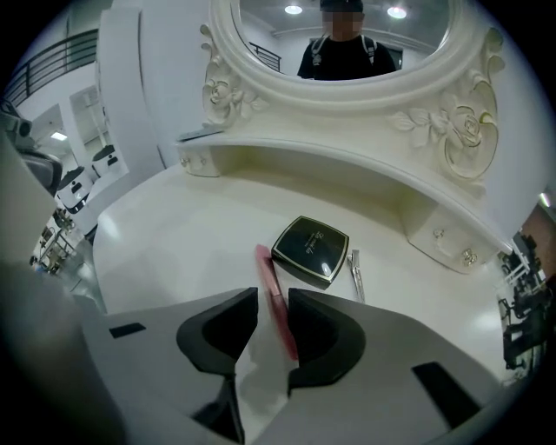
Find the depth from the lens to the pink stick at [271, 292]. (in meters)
0.112 m from the camera.
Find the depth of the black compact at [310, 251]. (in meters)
0.122 m from the camera.
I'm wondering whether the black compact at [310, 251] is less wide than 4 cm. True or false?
false
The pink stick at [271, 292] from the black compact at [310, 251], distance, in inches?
Close to 2.1 in.
